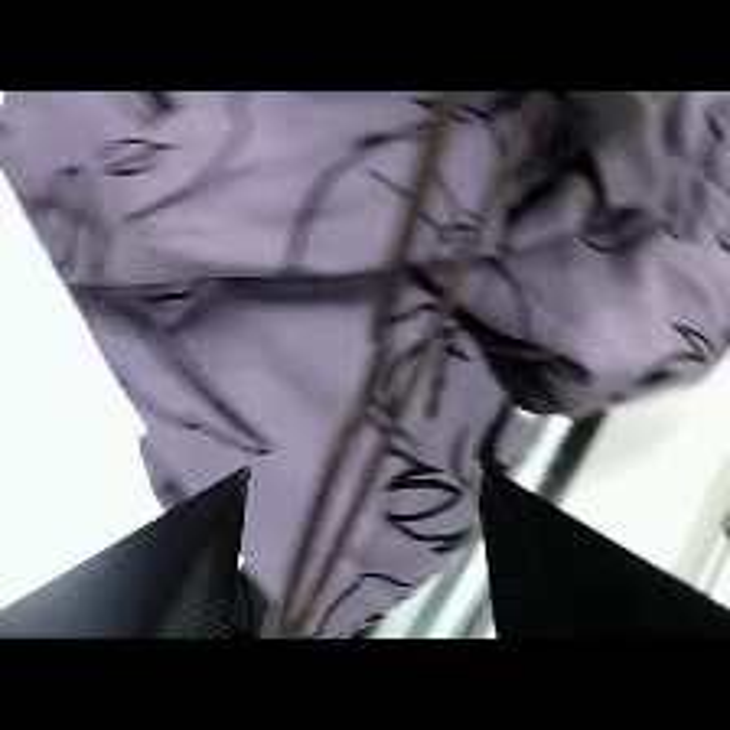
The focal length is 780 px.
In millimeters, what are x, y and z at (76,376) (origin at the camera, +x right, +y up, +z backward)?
(-102, 1, -302)

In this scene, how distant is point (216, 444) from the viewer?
0.27 meters

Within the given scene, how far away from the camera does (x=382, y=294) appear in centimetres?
26.0

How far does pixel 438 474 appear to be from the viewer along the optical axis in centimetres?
26.9

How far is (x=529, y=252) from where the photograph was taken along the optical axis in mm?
253

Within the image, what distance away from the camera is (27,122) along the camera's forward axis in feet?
0.94

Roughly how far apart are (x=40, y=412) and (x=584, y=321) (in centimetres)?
20.1

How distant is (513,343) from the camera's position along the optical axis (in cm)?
26.0

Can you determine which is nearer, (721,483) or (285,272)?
(285,272)

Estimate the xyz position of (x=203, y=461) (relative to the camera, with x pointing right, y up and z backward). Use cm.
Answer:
(-4.8, -2.9, -27.5)

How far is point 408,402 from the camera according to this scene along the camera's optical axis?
0.26 m

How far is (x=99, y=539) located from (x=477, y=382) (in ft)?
0.51

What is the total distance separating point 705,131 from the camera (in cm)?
27.9

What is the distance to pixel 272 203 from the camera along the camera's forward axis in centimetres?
25.9

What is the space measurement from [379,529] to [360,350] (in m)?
0.06

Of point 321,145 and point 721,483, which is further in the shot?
point 721,483

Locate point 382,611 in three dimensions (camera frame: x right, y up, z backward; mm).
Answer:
(15, -85, -286)

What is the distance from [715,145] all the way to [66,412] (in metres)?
0.26

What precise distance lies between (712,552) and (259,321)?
239 mm

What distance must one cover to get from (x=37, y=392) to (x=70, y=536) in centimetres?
5.6
